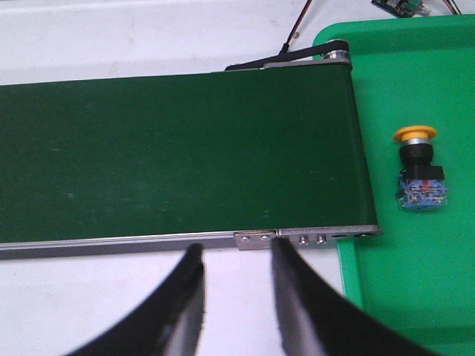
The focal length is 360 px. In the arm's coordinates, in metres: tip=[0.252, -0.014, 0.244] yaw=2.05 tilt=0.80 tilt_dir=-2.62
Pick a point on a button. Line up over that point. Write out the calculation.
Button: at (417, 169)
Spot straight below the gripper: (255, 314)
Offset right in the picture ~ 0.149 m
Offset up in the picture ~ 0.116 m
Picture right, in the arm's axes = (cos(yaw), sin(yaw)) = (cos(2.05), sin(2.05)) = (-0.461, 0.887)
Picture up, in the arm's axes = (-sin(yaw), cos(yaw)) = (-0.887, -0.461)
Move = offset right * picture right + offset up * picture up = 0.149 * (-0.461, 0.887) + 0.116 * (-0.887, -0.461) = (-0.172, 0.079) m
Target = tip + move = (0.252, -0.014) + (-0.172, 0.079) = (0.080, 0.065) m
Length of the move = sqrt((-0.172)**2 + 0.079**2) = 0.189 m
Already lined up (within 0.02 m)? 0.189 >= 0.02, so no
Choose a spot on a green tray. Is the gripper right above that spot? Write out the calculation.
Green tray: at (430, 290)
Spot straight below the gripper: (255, 314)
Offset right in the picture ~ 0.151 m
Offset up in the picture ~ 0.017 m
Picture right, in the arm's axes = (cos(yaw), sin(yaw)) = (cos(2.05), sin(2.05)) = (-0.461, 0.887)
Picture up, in the arm's axes = (-sin(yaw), cos(yaw)) = (-0.887, -0.461)
Move = offset right * picture right + offset up * picture up = 0.151 * (-0.461, 0.887) + 0.017 * (-0.887, -0.461) = (-0.085, 0.126) m
Target = tip + move = (0.252, -0.014) + (-0.085, 0.126) = (0.167, 0.112) m
Length of the move = sqrt((-0.085)**2 + 0.126**2) = 0.152 m
Lined up (within 0.02 m)? 0.152 >= 0.02, so no
